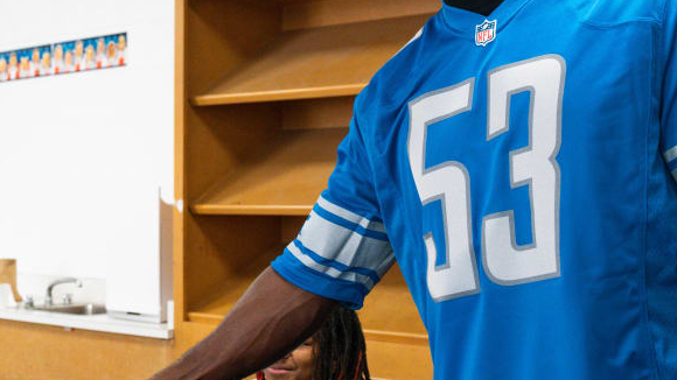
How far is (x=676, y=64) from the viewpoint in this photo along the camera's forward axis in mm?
999

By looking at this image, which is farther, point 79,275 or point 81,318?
point 79,275

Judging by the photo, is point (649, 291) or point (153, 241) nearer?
point (649, 291)

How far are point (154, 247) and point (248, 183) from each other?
0.90m

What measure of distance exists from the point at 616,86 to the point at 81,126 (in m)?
4.15

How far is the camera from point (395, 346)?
10.5 ft

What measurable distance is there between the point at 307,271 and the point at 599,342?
45cm

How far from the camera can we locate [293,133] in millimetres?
3947

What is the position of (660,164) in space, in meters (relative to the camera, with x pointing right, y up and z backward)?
(0.31, 0.02, -1.02)

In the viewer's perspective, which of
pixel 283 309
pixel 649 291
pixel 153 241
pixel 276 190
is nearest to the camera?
pixel 649 291

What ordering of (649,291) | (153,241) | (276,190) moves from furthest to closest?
(153,241) > (276,190) > (649,291)

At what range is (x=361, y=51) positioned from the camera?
11.6 ft

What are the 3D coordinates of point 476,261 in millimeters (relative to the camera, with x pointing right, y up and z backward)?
(142, -74, -1077)

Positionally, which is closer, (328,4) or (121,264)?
(328,4)

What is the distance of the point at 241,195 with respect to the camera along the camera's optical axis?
146 inches

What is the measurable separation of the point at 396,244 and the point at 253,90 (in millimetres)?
2449

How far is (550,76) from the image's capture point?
3.39 ft

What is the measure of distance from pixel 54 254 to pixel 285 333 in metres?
3.85

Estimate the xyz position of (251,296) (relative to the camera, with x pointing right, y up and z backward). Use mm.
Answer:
(-118, -144, -1383)

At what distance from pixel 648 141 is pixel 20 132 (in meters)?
4.58

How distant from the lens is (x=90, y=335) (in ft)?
13.3

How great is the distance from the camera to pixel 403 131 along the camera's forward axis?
1189mm

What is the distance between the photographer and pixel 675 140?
1.00 meters
